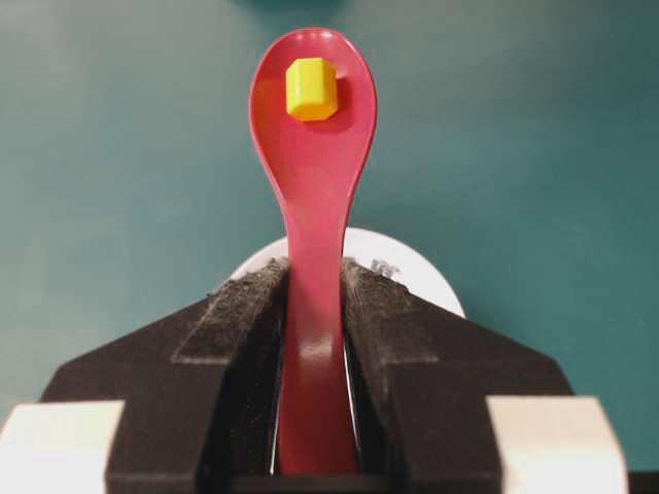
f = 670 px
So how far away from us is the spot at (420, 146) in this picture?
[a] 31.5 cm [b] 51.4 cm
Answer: b
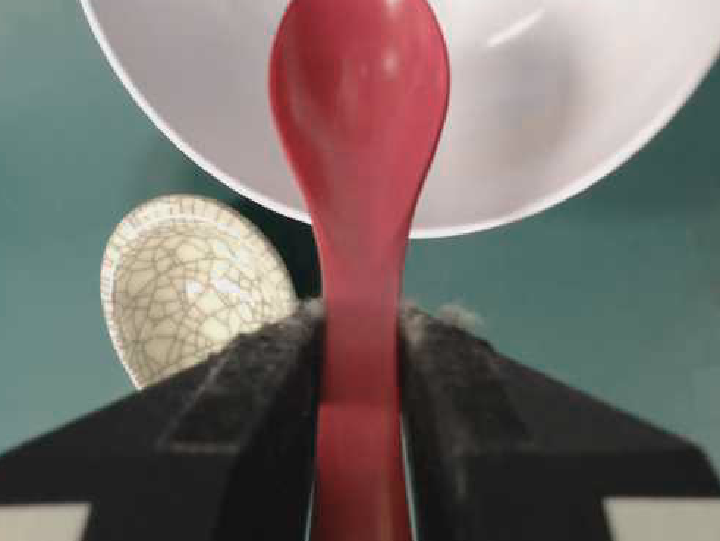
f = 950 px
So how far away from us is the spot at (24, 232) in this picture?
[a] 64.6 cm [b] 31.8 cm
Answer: b
